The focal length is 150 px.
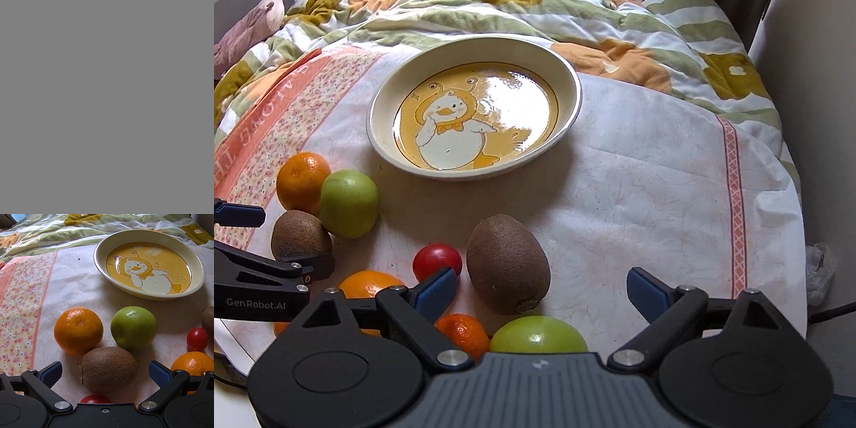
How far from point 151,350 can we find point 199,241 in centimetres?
77.1

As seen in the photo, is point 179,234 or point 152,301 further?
point 179,234

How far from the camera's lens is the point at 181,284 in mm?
228

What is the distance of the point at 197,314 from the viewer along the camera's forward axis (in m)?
0.206

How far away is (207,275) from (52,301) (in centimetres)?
31.1

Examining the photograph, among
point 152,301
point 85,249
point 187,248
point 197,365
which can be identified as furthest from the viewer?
point 85,249

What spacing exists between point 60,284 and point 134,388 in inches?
8.35

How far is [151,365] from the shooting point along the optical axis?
135 mm

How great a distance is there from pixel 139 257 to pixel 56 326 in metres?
0.207

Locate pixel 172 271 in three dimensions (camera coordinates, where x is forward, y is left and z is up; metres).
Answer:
(0.246, -0.123, 0.095)

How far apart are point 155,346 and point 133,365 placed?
56 millimetres

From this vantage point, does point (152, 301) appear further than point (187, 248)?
No

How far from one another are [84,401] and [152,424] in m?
0.112

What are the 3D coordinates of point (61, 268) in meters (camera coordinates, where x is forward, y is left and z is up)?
(0.278, 0.093, 0.107)

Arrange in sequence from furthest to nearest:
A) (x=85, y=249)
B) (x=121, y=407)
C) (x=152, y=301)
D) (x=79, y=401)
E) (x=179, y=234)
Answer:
(x=179, y=234) → (x=85, y=249) → (x=152, y=301) → (x=79, y=401) → (x=121, y=407)

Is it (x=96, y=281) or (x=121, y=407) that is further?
(x=96, y=281)

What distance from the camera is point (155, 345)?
0.187 meters

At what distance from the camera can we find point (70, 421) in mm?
49

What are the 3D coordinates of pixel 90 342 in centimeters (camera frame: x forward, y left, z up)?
(16.1, 1.8, -2.4)

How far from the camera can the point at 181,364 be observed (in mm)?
139

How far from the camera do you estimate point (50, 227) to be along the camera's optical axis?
2.438ft

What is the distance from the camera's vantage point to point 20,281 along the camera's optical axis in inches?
10.82

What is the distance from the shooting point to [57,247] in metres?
0.655
